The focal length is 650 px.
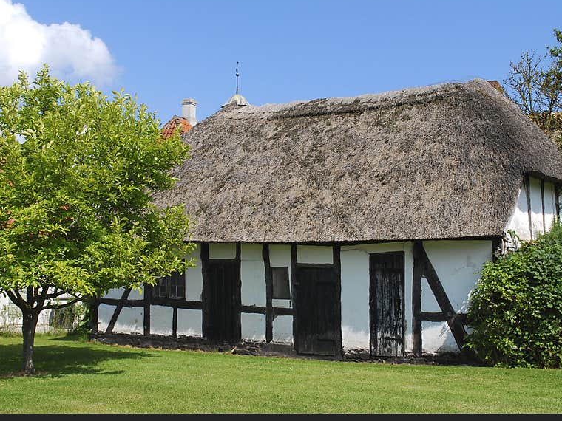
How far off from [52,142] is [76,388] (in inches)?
144

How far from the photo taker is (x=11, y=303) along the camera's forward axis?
2077cm

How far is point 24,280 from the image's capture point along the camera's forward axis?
9.35 meters

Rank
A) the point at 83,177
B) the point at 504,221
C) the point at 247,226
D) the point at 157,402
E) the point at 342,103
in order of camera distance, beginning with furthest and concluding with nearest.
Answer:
the point at 342,103 > the point at 247,226 > the point at 504,221 > the point at 83,177 > the point at 157,402

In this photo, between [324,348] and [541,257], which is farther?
[324,348]

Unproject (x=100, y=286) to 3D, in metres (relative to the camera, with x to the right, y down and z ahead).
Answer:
(-2.89, 1.22, 10.46)

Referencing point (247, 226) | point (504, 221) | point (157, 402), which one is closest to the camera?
point (157, 402)

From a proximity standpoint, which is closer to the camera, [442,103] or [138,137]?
[138,137]

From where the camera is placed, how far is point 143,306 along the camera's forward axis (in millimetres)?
16336

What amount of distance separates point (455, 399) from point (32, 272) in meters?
6.11

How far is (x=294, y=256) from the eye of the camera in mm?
14041

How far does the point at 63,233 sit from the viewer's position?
9864 mm

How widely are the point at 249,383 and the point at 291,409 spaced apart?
225 cm

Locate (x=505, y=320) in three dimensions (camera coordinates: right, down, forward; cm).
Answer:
(387, 191, 1126)

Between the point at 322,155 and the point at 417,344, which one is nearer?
the point at 417,344

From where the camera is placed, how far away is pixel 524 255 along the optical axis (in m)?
11.7

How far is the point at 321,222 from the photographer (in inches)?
527

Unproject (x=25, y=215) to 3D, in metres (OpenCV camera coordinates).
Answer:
(-3.65, 0.07, 9.32)

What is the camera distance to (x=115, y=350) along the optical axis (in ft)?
49.3

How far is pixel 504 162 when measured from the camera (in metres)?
12.7

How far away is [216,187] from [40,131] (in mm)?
6130

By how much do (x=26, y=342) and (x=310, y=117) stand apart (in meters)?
9.00

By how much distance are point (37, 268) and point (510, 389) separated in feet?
22.9
